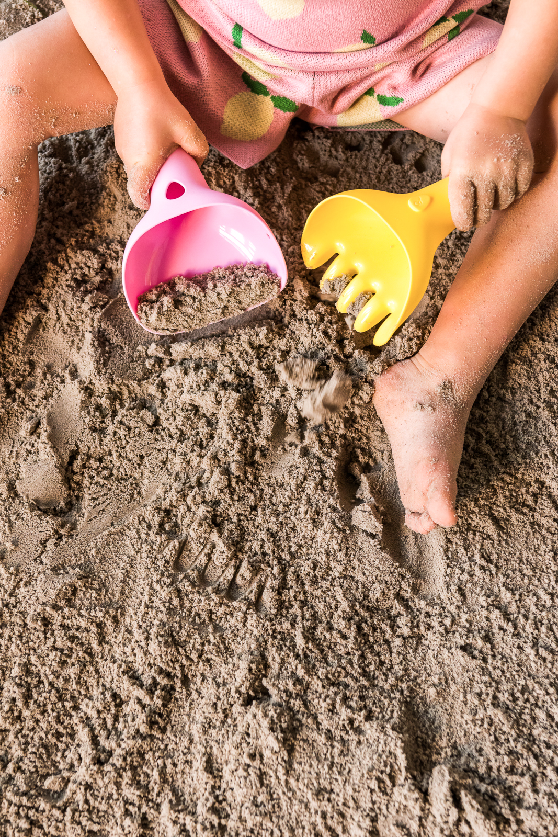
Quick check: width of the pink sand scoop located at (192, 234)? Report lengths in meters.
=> 0.098
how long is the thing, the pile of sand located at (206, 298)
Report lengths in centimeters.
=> 10.5
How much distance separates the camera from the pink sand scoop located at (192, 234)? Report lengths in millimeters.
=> 441
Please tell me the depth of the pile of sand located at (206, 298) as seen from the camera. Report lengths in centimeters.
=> 44.1
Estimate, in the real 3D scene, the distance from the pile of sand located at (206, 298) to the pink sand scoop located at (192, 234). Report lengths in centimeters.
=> 4.7
